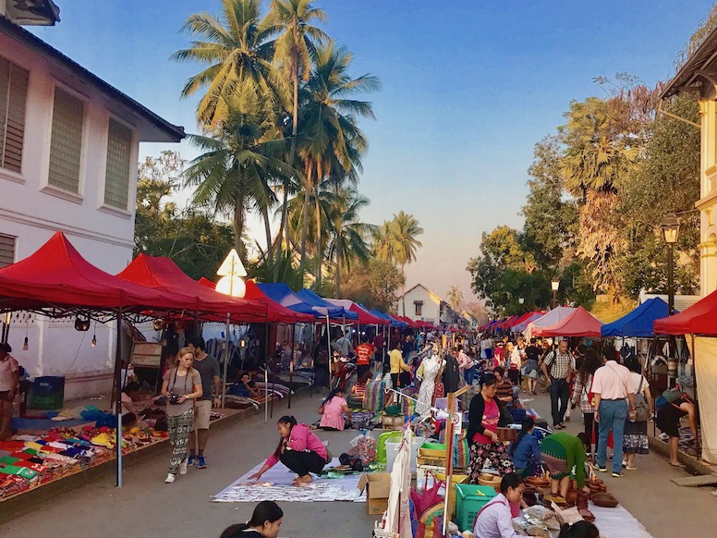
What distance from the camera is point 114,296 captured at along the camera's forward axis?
11.3 m

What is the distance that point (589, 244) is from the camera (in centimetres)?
3778

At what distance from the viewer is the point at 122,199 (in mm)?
21602

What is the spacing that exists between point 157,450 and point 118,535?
5.11 metres

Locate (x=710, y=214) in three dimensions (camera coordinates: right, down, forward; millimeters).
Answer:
(8825, -1354, 17766)

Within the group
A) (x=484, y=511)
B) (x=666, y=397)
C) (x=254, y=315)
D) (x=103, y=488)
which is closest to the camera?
(x=484, y=511)

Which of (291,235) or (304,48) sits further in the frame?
(291,235)

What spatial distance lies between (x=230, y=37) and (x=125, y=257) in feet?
67.3

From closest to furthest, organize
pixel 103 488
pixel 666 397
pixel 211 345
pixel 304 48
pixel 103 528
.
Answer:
pixel 103 528 < pixel 103 488 < pixel 666 397 < pixel 211 345 < pixel 304 48

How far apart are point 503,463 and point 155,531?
4.75 meters

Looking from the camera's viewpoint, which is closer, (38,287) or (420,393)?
(38,287)

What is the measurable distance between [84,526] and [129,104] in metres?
13.6

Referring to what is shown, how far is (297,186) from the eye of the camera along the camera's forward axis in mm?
39366

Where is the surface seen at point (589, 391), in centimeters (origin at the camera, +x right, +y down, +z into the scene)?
(374, 199, 1172)

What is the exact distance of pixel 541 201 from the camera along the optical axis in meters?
43.5

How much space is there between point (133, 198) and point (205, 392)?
11.9 m

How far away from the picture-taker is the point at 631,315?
1819 centimetres

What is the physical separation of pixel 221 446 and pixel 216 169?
20.5 m

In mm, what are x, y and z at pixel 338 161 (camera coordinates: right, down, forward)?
(-1092, -6213, 42696)

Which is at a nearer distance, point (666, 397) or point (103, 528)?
point (103, 528)

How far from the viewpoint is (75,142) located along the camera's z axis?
19.0m

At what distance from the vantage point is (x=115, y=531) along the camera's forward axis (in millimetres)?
8374

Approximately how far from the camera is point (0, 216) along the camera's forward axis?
16380 mm
